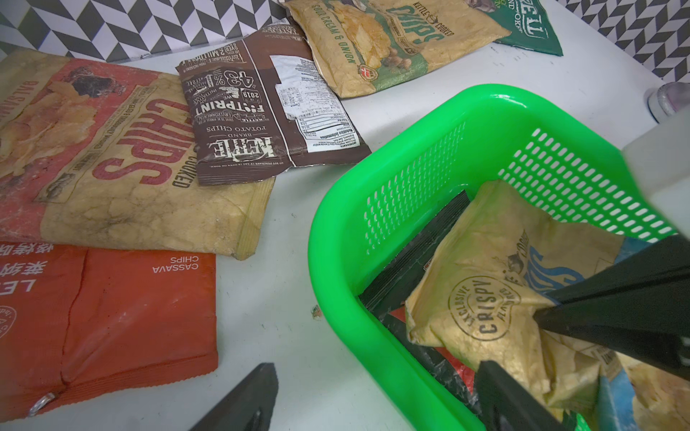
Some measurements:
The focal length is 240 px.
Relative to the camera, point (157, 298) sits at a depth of 0.179 m.
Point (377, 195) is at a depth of 0.177 m.
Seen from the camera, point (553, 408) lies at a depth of 0.154 m.
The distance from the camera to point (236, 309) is 0.202 m.
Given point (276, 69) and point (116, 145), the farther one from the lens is point (276, 69).
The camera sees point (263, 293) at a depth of 0.210 m.
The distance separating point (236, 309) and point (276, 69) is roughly 0.246 m.
